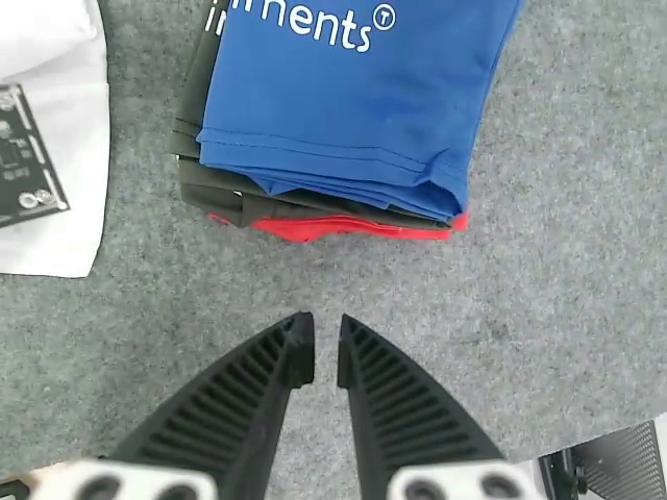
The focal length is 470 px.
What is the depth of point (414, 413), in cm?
9.5
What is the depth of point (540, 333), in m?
0.341
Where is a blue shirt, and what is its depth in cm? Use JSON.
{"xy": [354, 94], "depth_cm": 24.1}
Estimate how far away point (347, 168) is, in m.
0.231
